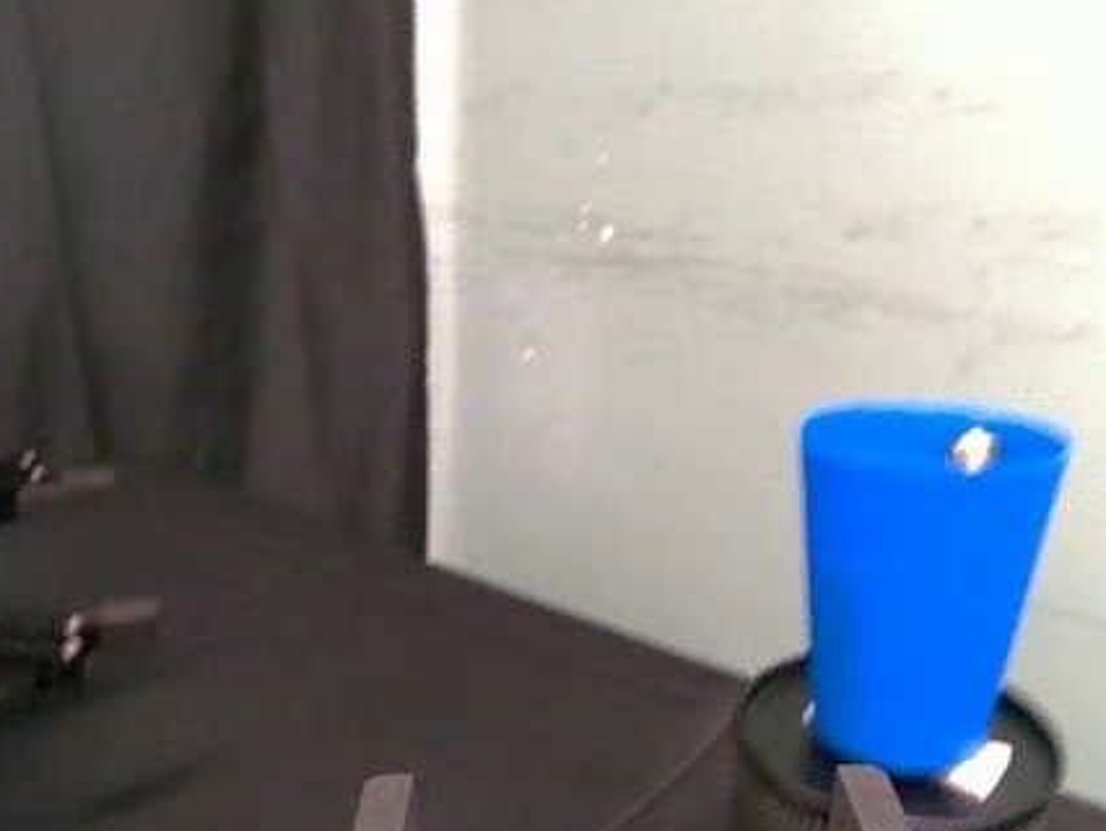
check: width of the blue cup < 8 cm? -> Yes
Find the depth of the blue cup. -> 22 cm
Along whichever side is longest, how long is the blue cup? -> 10 cm
